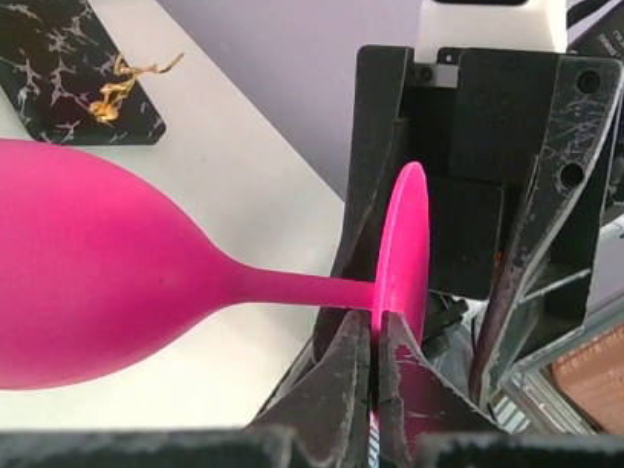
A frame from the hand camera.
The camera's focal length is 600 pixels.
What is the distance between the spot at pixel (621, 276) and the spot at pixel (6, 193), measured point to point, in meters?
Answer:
It comes to 0.790 meters.
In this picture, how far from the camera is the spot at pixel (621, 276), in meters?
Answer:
0.770 meters or so.
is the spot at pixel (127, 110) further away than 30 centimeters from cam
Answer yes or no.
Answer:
yes
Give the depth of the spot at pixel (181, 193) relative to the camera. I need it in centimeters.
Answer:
The spot at pixel (181, 193) sits about 63.0 centimeters away.
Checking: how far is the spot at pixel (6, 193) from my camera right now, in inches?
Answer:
I'd estimate 6.5 inches.
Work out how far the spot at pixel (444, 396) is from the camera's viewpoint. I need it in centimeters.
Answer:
Approximately 8.8 centimeters.
